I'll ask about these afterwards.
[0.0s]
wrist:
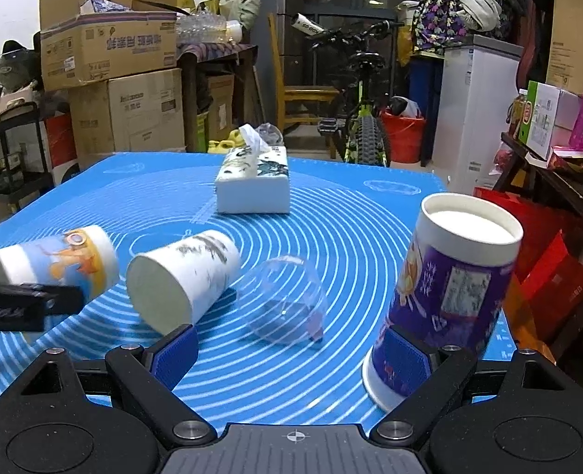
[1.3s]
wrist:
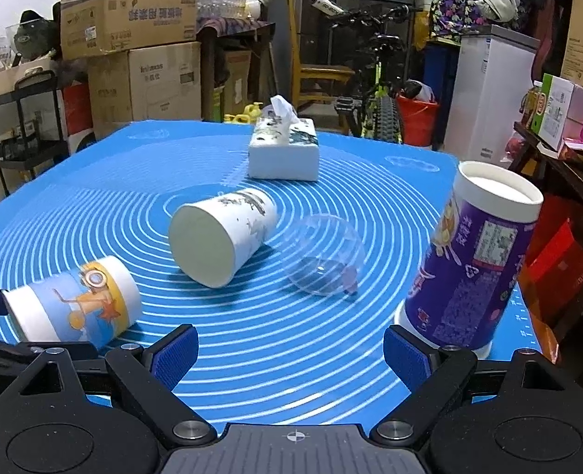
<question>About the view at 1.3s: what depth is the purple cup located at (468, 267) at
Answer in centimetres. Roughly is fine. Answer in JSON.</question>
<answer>{"result_cm": 18}</answer>
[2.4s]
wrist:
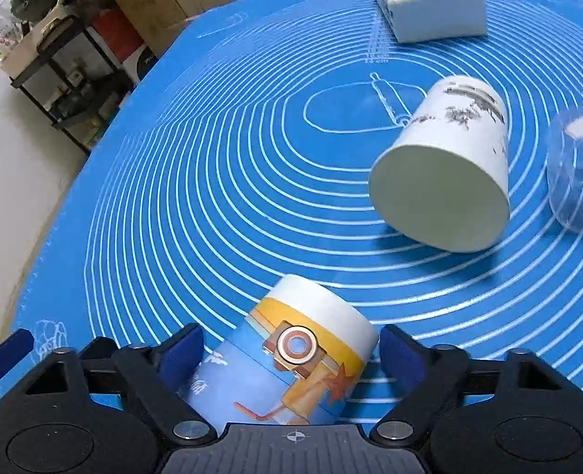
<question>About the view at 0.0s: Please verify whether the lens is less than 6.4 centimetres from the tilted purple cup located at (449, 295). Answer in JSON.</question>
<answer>{"result": false}</answer>
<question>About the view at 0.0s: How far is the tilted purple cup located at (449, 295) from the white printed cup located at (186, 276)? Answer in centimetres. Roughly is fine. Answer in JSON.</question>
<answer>{"result_cm": 16}</answer>
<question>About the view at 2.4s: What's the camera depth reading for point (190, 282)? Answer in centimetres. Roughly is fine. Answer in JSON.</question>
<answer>{"result_cm": 22}</answer>
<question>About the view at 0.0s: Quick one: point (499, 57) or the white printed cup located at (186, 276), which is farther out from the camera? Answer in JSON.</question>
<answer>{"result": "point (499, 57)"}</answer>
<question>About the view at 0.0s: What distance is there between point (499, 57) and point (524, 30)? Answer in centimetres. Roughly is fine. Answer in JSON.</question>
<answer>{"result_cm": 76}</answer>
